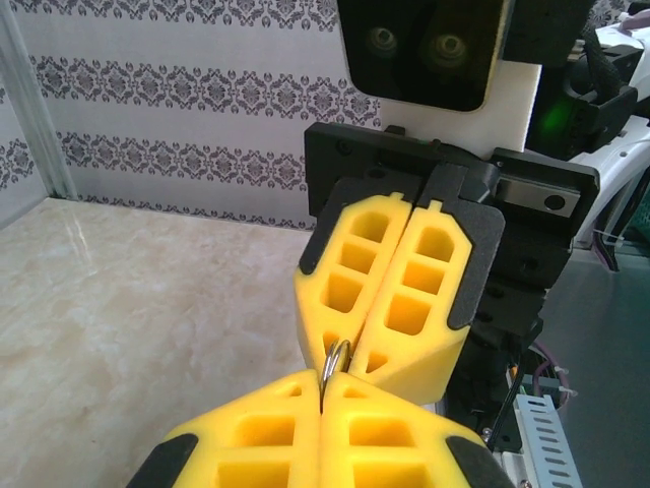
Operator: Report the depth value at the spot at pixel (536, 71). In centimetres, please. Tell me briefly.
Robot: The depth of the spot at pixel (536, 71) is 10.8 centimeters.
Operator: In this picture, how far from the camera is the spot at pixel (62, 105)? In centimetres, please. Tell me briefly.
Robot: The spot at pixel (62, 105) sits 72.2 centimeters from the camera.
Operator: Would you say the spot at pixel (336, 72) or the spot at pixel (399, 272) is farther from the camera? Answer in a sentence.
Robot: Looking at the spot at pixel (336, 72) and the spot at pixel (399, 272), the one further back is the spot at pixel (336, 72).
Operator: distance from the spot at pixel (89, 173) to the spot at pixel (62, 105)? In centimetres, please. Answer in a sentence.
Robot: The distance from the spot at pixel (89, 173) to the spot at pixel (62, 105) is 13.4 centimeters.
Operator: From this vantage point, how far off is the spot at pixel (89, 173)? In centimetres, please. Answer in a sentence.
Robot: The spot at pixel (89, 173) has a depth from the camera of 79.6 centimeters.
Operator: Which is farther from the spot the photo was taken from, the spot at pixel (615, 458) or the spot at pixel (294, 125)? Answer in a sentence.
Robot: As for the spot at pixel (615, 458) and the spot at pixel (294, 125), the farther away is the spot at pixel (294, 125).
